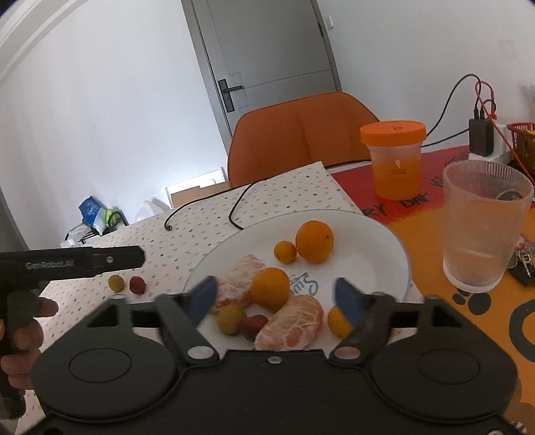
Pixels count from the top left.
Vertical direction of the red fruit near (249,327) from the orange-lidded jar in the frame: down
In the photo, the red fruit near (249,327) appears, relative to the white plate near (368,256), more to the left.
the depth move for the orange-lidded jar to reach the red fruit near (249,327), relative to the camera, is closer
